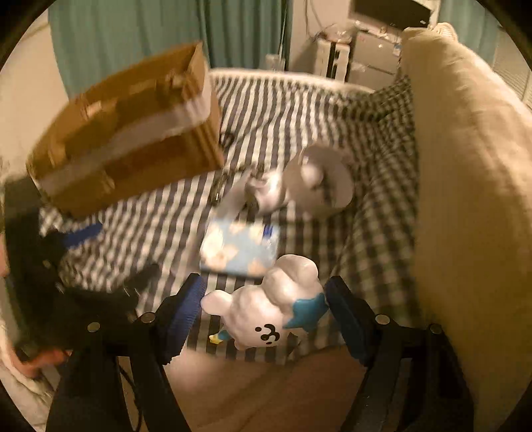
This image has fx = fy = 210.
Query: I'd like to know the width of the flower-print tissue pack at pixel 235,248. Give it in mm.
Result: 72 millimetres or so.
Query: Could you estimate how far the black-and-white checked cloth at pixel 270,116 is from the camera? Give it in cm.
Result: Roughly 31.7 centimetres.
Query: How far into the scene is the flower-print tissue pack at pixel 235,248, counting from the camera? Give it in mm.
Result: The camera is 191 millimetres from the flower-print tissue pack at pixel 235,248.
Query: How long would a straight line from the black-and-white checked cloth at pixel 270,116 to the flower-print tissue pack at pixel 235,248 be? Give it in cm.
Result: 24.5 centimetres
